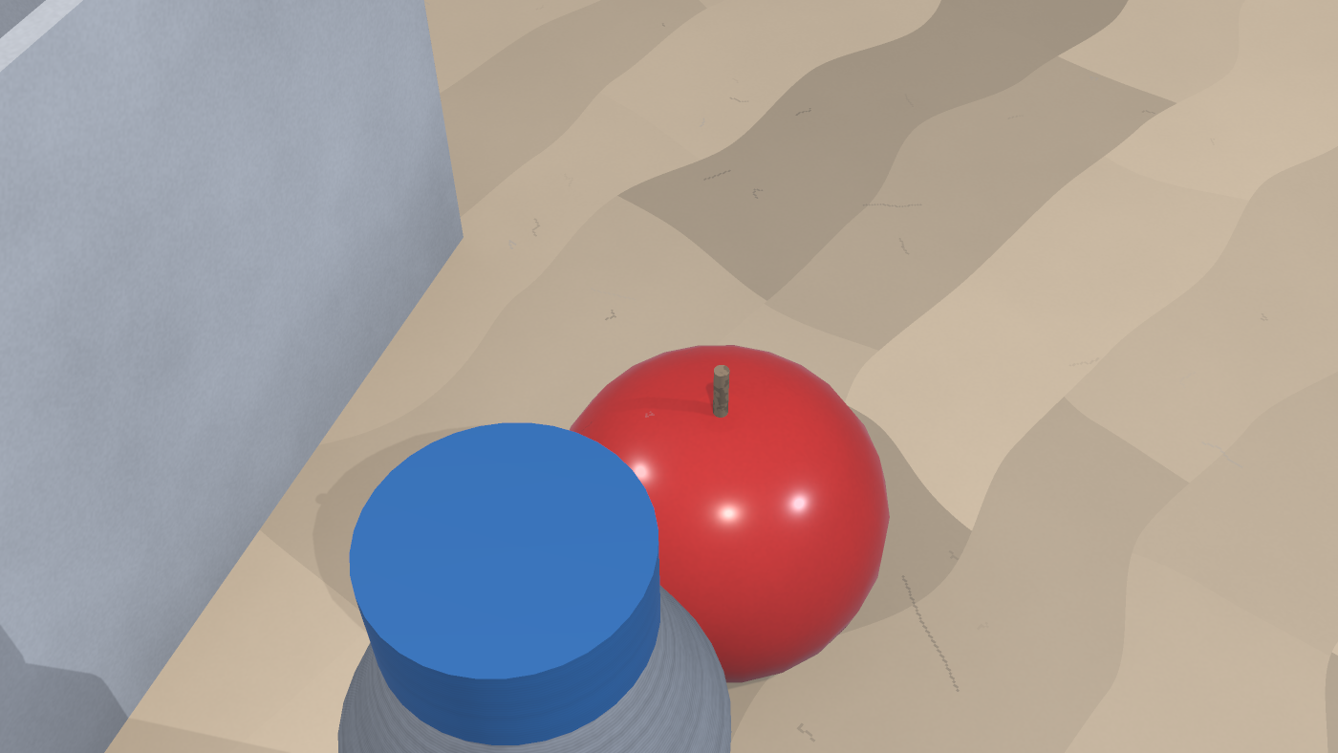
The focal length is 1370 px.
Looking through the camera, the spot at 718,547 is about 21.6 cm away.
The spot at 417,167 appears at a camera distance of 30.2 cm.
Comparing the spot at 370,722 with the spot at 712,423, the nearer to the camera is the spot at 370,722.
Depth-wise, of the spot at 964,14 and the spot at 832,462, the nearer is the spot at 832,462.
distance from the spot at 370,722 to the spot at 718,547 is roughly 8.1 cm
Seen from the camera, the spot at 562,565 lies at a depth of 13.1 cm.
